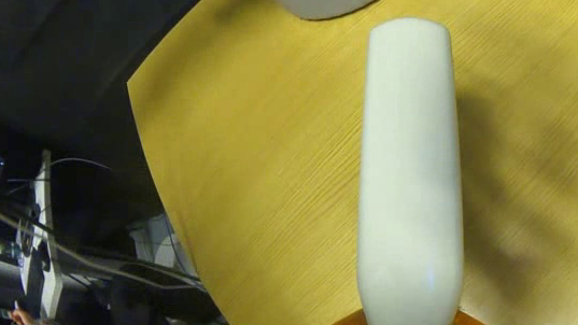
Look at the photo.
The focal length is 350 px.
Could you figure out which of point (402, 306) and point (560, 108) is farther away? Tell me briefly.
Point (560, 108) is further away.
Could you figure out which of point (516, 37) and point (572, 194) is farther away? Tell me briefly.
Point (516, 37) is further away.
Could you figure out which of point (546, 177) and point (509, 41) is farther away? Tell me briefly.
Point (509, 41) is further away.
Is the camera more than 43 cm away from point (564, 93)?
No.
